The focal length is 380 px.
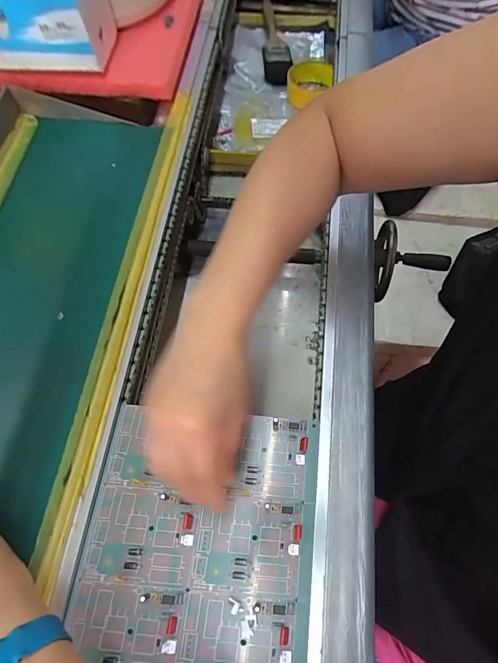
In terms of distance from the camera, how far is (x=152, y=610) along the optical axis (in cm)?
25.5

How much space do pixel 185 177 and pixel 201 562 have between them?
425 millimetres

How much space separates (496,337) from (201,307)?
19.4 centimetres

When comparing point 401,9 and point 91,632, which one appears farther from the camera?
point 401,9

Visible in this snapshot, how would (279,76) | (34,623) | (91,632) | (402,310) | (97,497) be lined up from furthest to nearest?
1. (279,76)
2. (402,310)
3. (97,497)
4. (91,632)
5. (34,623)

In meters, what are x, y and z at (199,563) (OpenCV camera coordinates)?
(-0.038, 0.184, 0.270)

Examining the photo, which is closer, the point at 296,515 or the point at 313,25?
the point at 296,515

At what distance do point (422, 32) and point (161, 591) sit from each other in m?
1.03

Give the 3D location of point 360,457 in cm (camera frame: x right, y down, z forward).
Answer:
(9.5, 10.9, 29.7)

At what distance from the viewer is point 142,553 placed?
277 mm

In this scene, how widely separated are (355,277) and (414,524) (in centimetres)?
25.0

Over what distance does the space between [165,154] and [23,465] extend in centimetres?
37.2

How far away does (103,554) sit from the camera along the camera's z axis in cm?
28.0

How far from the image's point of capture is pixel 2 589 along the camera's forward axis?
0.717ft

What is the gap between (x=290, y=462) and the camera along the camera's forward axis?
1.015 feet

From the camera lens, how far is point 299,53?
74.0cm

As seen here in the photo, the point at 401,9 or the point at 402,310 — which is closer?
the point at 402,310

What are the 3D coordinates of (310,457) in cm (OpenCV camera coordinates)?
(5.4, 11.3, 30.9)

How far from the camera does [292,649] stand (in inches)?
9.12

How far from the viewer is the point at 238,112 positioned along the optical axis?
0.68 metres

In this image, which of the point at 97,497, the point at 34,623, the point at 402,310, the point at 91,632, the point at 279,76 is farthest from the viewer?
the point at 279,76

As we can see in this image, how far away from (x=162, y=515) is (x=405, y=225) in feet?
2.10

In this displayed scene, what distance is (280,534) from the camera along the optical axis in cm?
27.7
